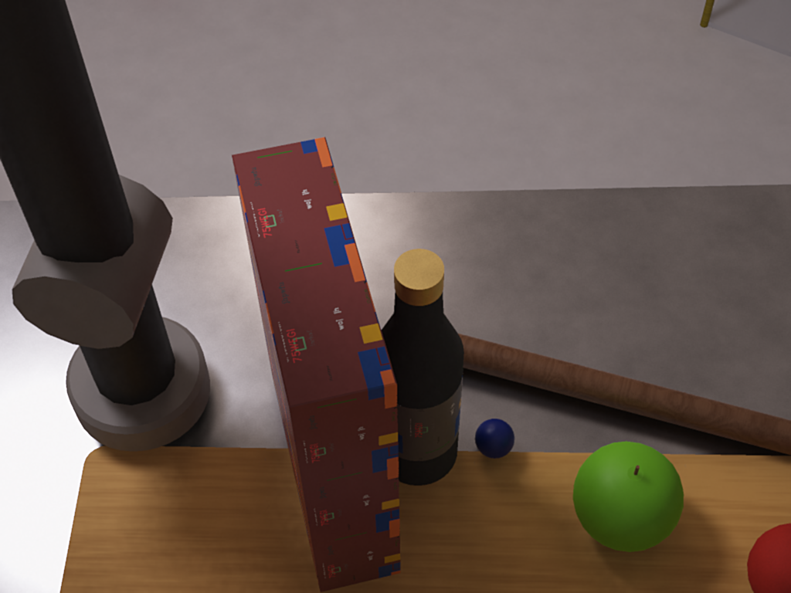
Between the box @ (324, 360) and the ball @ (494, 438), what's the distance? Answer in a sentence.
My estimate is 27.0 cm.
Between pixel (202, 29) and the bottle @ (424, 369), what's the distance? Answer in a sentence.
My estimate is 155.1 cm.
Between pixel (409, 564) and pixel (341, 122), what's the distance? Answer in a sentence.
My estimate is 129.1 cm.
Between pixel (716, 552) and pixel (387, 551), what's the distance? Answer in a sentence.
My estimate is 23.7 cm.
Between pixel (8, 328) and pixel (140, 350), what's the distance? Answer in a sentence.
My estimate is 18.9 cm.
Depth check: which is nearer the camera, the ball @ (494, 438) or the box @ (324, 360)? Answer in a sentence.
The box sits closer.
